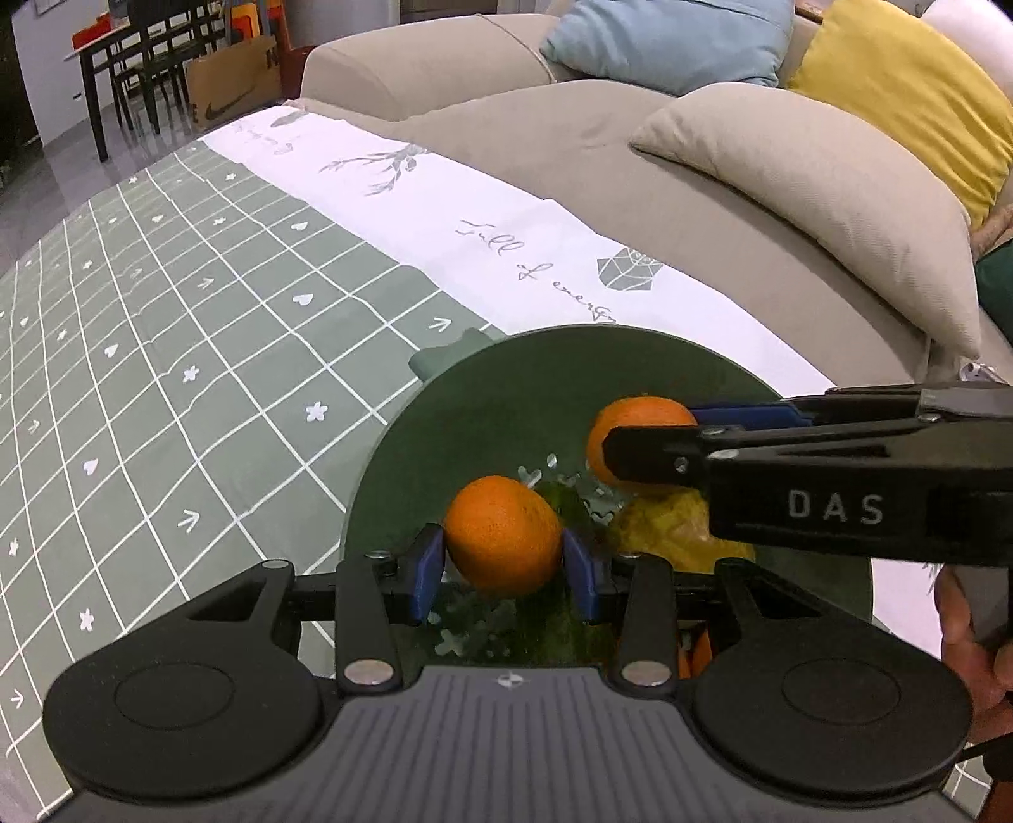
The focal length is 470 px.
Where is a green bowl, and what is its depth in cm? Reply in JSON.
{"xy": [497, 407], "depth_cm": 19.8}
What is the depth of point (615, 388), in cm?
21.1
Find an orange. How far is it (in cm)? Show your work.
Pixel: (504, 535)
Edges: (458, 493), (547, 582)
Span in the image = √((547 - 458)² + (582 - 493)²) = 126 px
True span ≈ 4.0 cm
Distance from the camera = focal length · true span / span in the image = 470 · 4.0 / 126 = 14.9 cm
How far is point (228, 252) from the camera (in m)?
0.340
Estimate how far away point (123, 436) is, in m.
0.236
